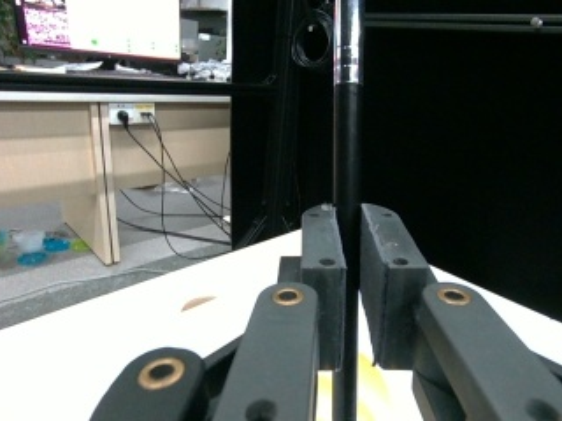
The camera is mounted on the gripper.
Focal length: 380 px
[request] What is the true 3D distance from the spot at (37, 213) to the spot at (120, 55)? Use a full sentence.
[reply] As the crow flies, the spot at (37, 213) to the spot at (120, 55) is 96.4 cm.
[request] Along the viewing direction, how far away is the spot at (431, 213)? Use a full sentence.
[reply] The distance between the lens and the spot at (431, 213) is 98.1 cm.
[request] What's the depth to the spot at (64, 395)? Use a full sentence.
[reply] In this image, the depth of the spot at (64, 395) is roughly 27.4 cm.
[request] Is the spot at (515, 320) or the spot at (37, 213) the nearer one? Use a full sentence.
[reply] The spot at (515, 320) and the spot at (37, 213) differ in depth, and the closer of them is the spot at (515, 320).
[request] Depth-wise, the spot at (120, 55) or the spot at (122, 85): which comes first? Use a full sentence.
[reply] Comparing the spot at (120, 55) and the spot at (122, 85), the smaller distance from the camera belongs to the spot at (122, 85).
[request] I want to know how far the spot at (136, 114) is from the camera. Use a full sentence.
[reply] Relative to the camera, the spot at (136, 114) sits at a depth of 155.8 cm.
